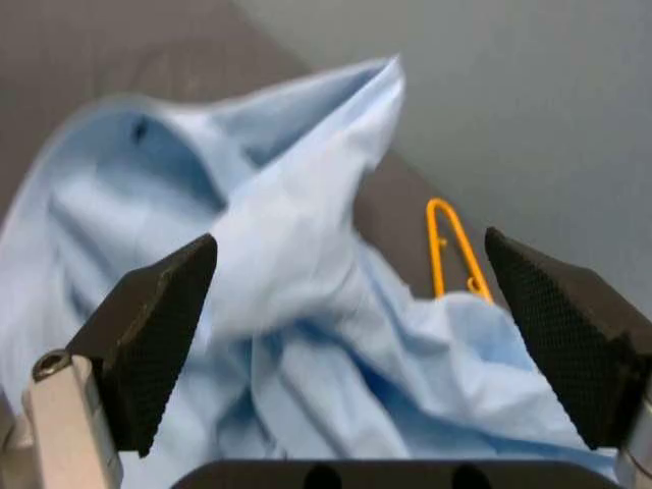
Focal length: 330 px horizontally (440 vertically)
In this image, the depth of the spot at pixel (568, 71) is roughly 42.1 cm.
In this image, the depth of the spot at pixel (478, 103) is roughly 49.1 cm.
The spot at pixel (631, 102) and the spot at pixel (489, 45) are 17.4 cm apart.
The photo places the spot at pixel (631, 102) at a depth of 39.7 cm.
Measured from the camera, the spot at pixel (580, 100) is 42.3 cm away.
